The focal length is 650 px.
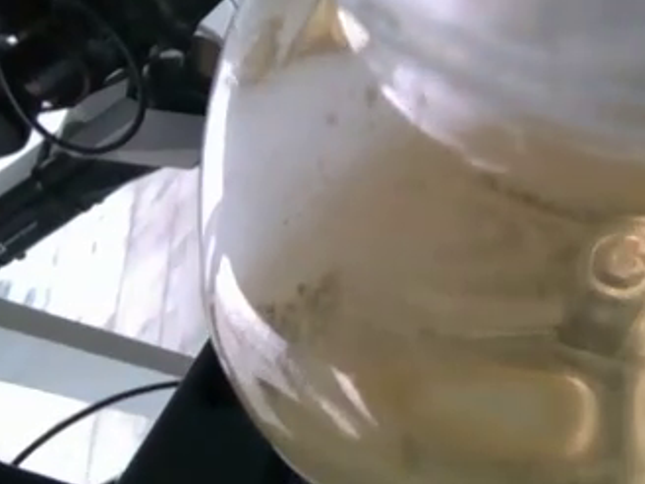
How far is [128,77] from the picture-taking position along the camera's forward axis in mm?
494

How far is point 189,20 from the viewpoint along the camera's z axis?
473 millimetres

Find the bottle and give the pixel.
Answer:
(600, 284)

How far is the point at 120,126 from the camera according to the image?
1.658ft

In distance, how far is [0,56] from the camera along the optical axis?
48.7cm

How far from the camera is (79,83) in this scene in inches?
19.64

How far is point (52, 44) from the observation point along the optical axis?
1.594 feet

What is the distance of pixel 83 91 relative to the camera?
0.501 m
